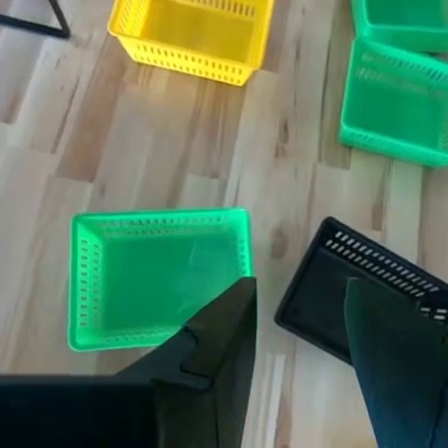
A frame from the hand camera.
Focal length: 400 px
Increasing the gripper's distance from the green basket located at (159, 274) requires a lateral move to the right.
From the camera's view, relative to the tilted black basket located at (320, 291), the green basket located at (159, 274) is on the left.
